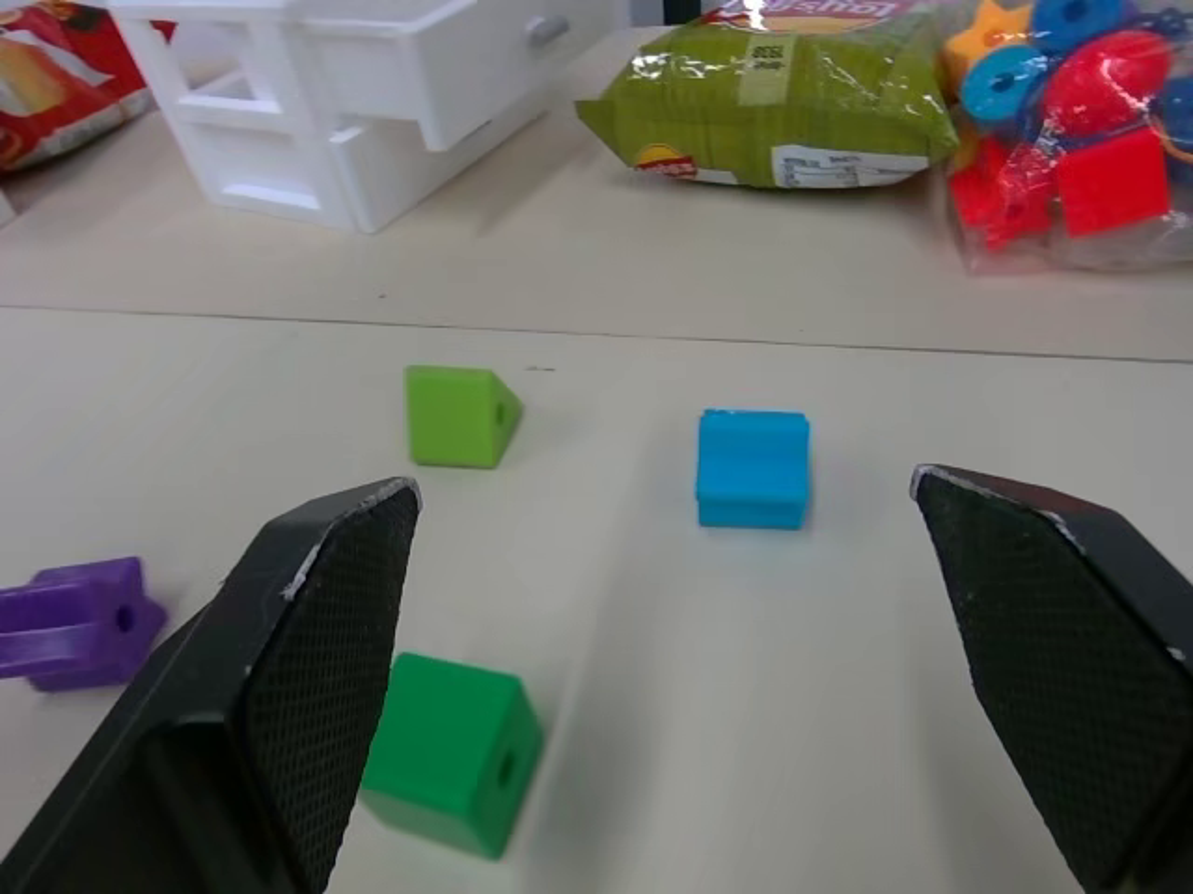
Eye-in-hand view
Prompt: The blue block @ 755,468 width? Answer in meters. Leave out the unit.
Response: 0.029

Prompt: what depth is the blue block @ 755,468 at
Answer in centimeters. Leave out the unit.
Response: 19.1

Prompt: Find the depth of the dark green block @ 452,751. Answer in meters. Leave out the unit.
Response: 0.136

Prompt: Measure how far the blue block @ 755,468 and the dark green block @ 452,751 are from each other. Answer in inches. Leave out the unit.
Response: 4.0

